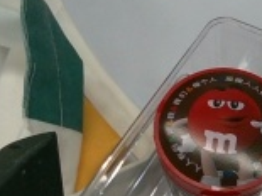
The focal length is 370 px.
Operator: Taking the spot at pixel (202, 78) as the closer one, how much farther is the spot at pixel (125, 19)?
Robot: 140 millimeters
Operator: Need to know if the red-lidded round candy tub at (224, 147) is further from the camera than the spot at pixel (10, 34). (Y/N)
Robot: N
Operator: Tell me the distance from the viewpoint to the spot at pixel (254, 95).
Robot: 166 millimeters
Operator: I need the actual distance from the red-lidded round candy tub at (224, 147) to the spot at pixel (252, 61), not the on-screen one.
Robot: 136 millimeters
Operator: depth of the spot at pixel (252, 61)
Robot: 270 millimeters
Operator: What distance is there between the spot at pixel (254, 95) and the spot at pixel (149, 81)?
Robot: 121 millimeters
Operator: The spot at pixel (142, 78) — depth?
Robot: 282 millimeters
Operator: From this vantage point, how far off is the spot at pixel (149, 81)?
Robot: 279 millimeters
